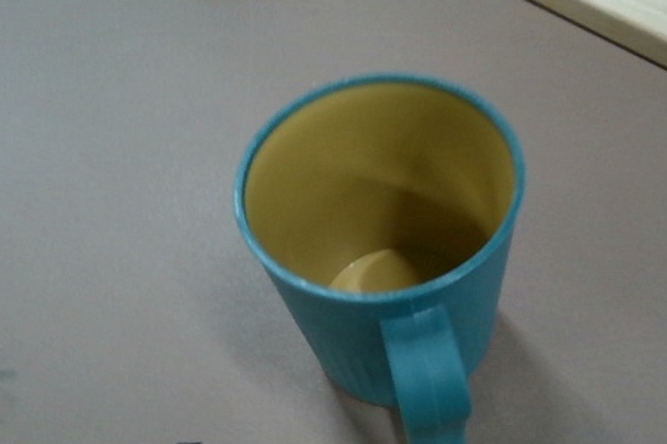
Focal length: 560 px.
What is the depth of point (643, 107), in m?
0.295
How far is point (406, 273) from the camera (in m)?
0.247
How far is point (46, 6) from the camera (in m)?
0.395
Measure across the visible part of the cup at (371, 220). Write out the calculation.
True span ≈ 11.3 cm
Edge pixels: (335, 384), (404, 77)
Span in the image = √((404 − 335)² + (384 − 77)²) = 315 px
